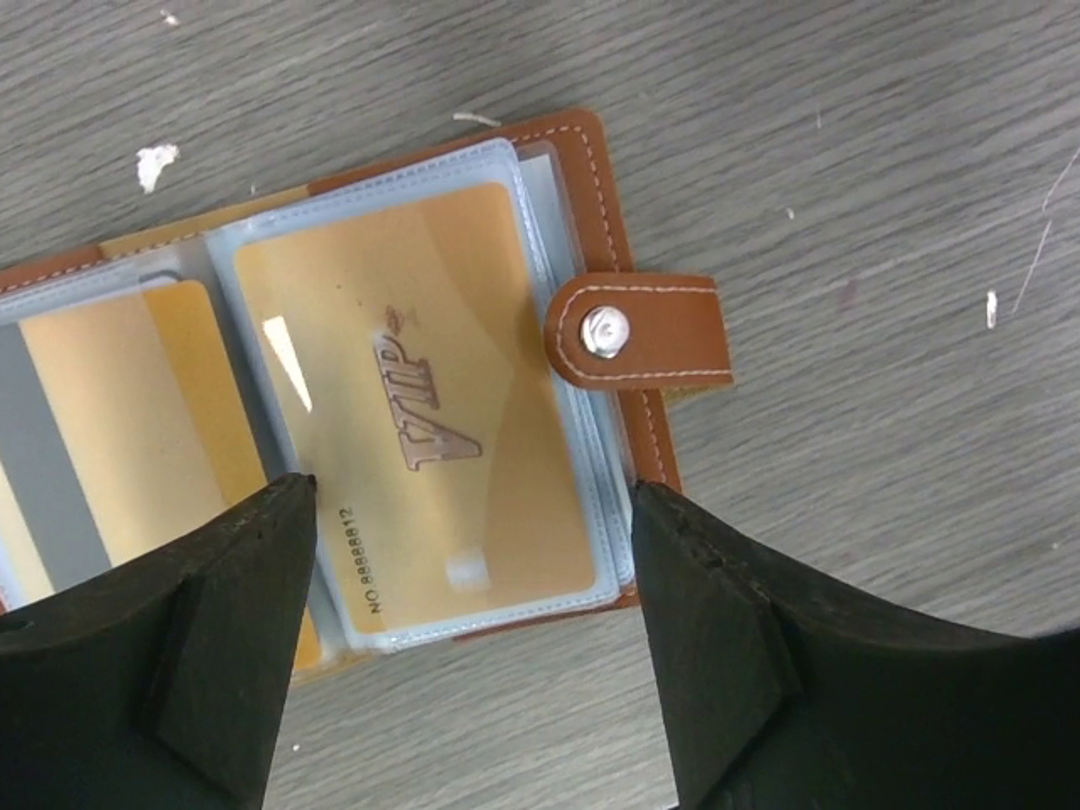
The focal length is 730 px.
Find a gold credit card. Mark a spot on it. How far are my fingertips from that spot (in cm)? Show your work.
Where the fingertips would meet: pixel (471, 497), depth ≈ 14.9 cm
Gold credit card: pixel (387, 294), depth ≈ 13.8 cm
Ahead = object depth - fingertip depth = 13.8 - 14.9 = -1.1 cm
Right of the fingertips ≈ -1.6 cm
Down from the fingertips ≈ -4.0 cm
Straight-line distance = √(ahead² + right² + down²) = √((-1.1)² + (-1.6)² + (-4.0)²) = 4.4 cm
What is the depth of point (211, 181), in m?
0.145
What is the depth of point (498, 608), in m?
0.153
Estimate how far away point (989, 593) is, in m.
0.182
